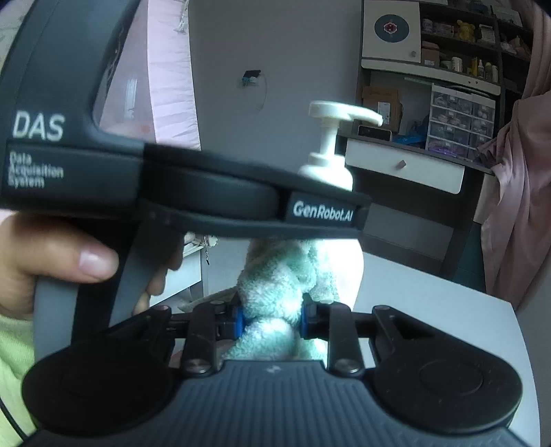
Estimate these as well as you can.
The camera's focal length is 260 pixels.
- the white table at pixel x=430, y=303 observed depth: 37 cm.
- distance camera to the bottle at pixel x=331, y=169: 18 cm.
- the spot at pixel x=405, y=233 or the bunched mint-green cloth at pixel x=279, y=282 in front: The bunched mint-green cloth at pixel x=279, y=282.
